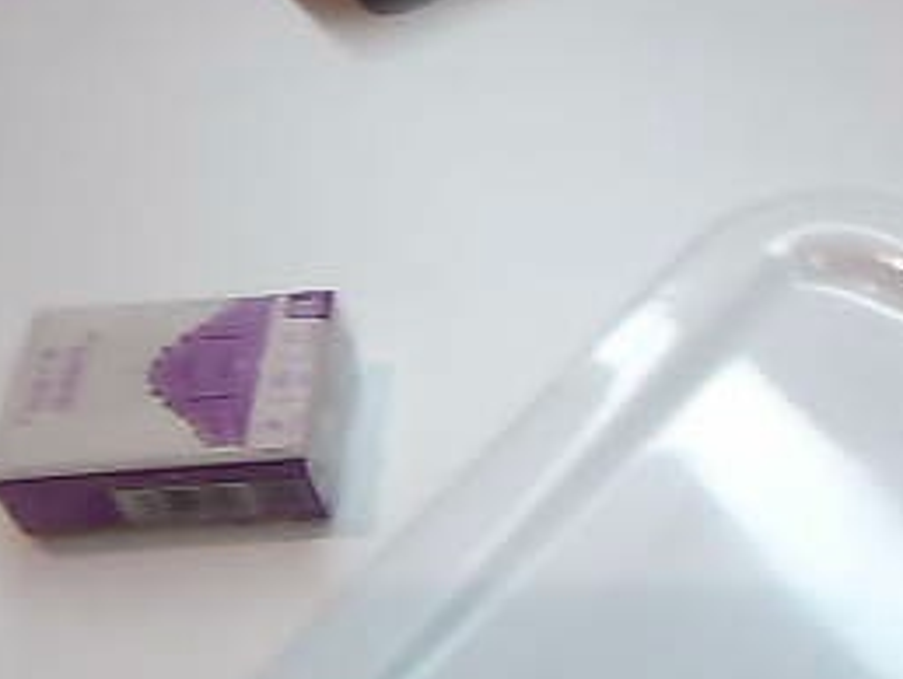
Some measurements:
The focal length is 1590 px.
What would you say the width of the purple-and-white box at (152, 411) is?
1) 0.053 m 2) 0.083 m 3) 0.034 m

1

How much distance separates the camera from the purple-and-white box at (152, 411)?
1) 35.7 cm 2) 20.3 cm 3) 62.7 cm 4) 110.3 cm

1

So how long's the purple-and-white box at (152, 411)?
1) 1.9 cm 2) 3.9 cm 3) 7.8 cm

3

